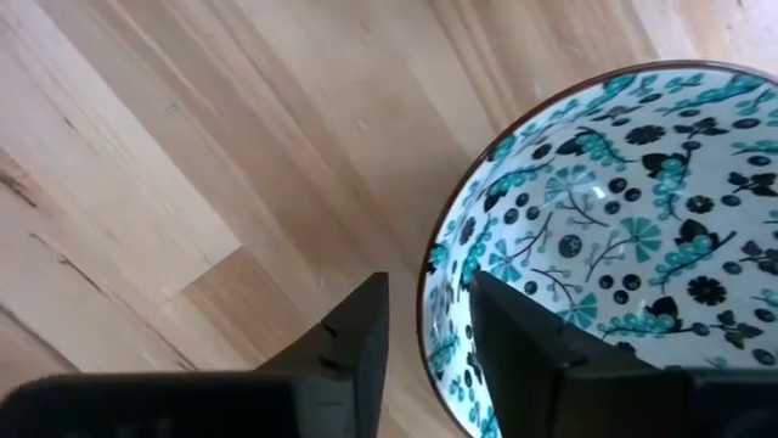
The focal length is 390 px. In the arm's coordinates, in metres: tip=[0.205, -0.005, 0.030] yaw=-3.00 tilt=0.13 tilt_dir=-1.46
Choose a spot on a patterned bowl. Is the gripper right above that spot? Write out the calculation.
Patterned bowl: at (612, 208)
Spot straight below the gripper: (432, 285)
Offset right in the picture ≈ 0.066 m
Offset up in the picture ≈ 0.016 m
Picture right, in the arm's axes = (cos(yaw), sin(yaw)) = (cos(-3.00), sin(-3.00)) = (-0.990, -0.141)
Picture up, in the arm's axes = (-sin(yaw), cos(yaw)) = (0.141, -0.990)
Move = offset right · picture right + offset up · picture up = 0.066 · (-0.990, -0.141) + 0.016 · (0.141, -0.990) = (-0.063, -0.025) m
Target = tip + move = (0.205, -0.005) + (-0.063, -0.025) = (0.142, -0.030) m
Distance to move = √((-0.063)² + (-0.025)²) = 0.068 m
Lined up (within 0.02 m)? 0.068 ≥ 0.02, so no
